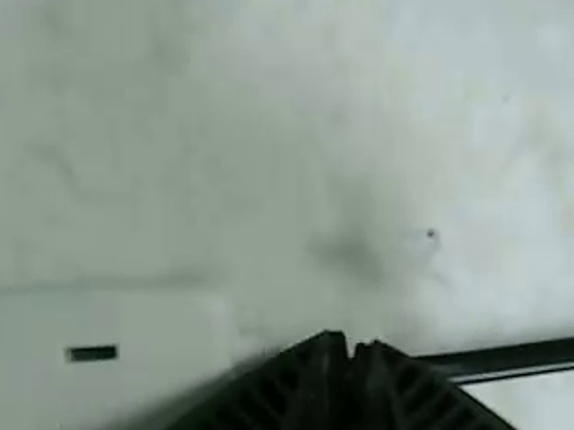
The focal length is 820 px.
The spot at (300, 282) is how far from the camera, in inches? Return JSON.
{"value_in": 5.0}
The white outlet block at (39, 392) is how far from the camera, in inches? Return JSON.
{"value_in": 5.2}
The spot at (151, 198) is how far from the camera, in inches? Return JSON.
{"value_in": 5.1}
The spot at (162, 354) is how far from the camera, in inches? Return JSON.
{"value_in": 5.1}
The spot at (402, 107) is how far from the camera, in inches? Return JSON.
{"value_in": 5.0}
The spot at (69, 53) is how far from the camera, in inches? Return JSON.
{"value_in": 5.2}
